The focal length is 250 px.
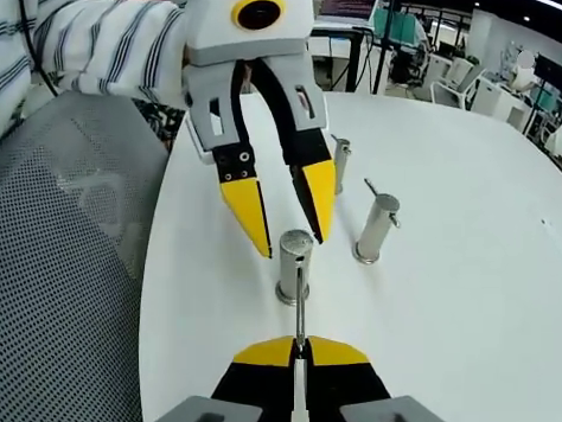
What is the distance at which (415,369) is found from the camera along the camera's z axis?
0.450 feet

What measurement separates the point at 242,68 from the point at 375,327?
0.680 feet

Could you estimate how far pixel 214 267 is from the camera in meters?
0.203

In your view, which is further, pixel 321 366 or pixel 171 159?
pixel 171 159

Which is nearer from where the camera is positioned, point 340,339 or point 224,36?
point 224,36

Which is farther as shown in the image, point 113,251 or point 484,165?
point 484,165

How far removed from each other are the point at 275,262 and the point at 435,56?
4.356 m

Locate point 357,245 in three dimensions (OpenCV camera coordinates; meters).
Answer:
(0.067, 0.030, 0.212)

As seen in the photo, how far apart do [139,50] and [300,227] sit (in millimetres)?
224

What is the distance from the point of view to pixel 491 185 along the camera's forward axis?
1.032ft

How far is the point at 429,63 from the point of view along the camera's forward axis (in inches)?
114.59

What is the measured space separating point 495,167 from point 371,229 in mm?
412

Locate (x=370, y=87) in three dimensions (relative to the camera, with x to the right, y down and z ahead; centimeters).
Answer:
(76.0, -108.2, 188.5)

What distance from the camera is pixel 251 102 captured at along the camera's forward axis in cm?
48.1

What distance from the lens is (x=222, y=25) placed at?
0.340 ft

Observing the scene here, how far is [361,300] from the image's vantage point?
18.2cm

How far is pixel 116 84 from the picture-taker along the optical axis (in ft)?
0.566

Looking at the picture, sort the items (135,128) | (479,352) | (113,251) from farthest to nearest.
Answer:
(135,128) > (113,251) > (479,352)

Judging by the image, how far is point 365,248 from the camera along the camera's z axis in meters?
0.200

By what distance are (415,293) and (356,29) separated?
60.2cm

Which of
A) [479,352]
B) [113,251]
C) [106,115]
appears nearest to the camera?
[479,352]

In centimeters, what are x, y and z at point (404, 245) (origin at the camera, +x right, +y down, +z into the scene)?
(12.1, 3.3, 22.2)

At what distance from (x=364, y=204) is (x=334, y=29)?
0.492 metres
